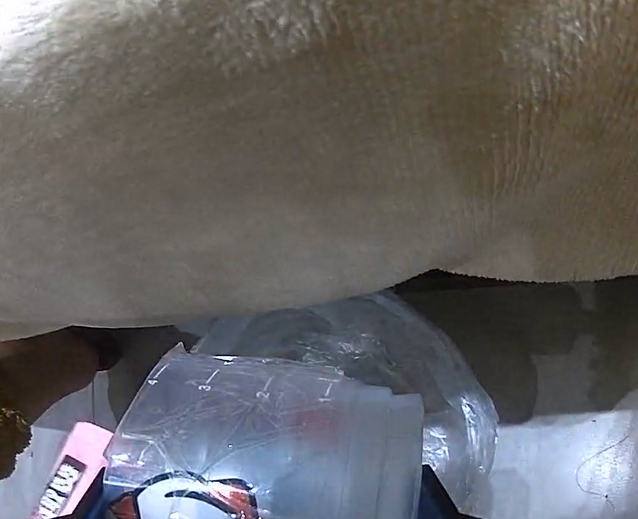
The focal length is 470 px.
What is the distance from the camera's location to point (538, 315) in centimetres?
42.2

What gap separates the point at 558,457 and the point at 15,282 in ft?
1.510

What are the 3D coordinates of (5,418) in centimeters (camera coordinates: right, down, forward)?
(-27.3, 12.8, 32.3)

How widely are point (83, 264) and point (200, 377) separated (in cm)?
5.3

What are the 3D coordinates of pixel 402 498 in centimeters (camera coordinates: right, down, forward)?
(1.9, 4.8, 8.7)

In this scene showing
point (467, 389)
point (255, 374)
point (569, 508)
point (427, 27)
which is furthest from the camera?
point (569, 508)

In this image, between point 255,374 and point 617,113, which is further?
point 255,374

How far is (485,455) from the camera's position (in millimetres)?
276

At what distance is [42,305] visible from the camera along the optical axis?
161 mm

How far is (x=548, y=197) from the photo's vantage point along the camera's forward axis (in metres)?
0.098

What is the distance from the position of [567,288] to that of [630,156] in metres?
0.389

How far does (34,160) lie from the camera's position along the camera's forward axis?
0.259ft

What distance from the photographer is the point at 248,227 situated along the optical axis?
0.376 feet

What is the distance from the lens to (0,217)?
95mm

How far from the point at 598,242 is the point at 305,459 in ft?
0.324

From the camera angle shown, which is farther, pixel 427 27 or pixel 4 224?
pixel 4 224

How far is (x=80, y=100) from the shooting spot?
6.8 centimetres
